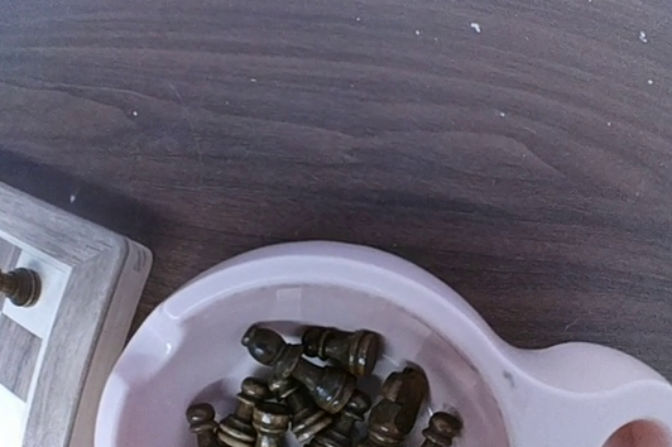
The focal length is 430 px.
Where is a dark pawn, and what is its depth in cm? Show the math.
Location: (355, 350)
Endpoints: (306, 330), (376, 358)
Apparent size = √((376 - 306)² + (358 - 330)²) = 75 px
True size ≈ 2.7 cm
Distance from the camera = focal length × true size / apparent size = 430 × 2.7 / 75 = 15.5 cm
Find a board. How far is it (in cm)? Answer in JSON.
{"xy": [15, 375], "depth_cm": 14.5}
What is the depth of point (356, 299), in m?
0.129
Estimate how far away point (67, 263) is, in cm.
15.4
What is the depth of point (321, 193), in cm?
18.1
